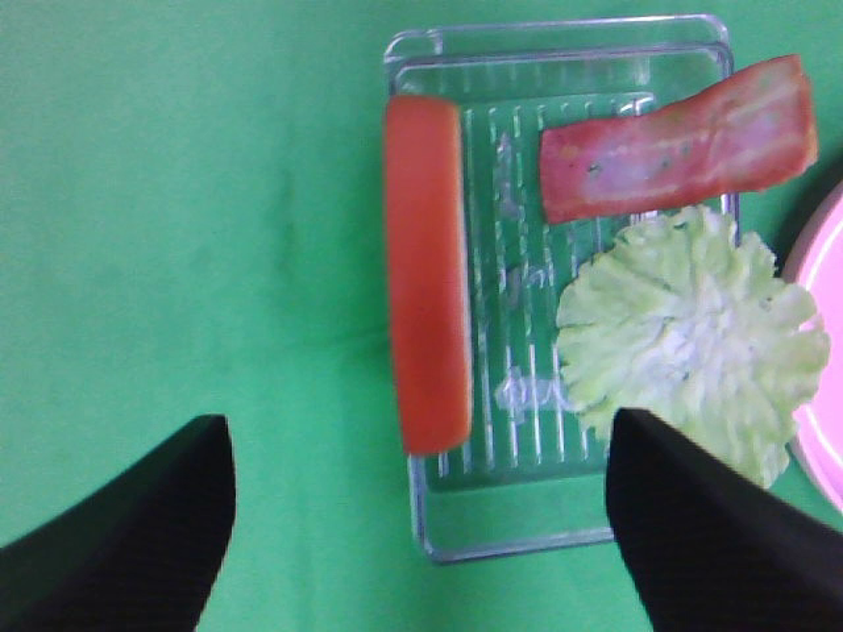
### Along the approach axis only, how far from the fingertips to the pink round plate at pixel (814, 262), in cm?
about 16 cm

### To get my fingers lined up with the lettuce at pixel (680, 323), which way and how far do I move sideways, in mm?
right 114 mm

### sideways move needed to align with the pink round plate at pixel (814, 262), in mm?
right 170 mm

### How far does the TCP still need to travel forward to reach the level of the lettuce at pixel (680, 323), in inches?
about 6 in

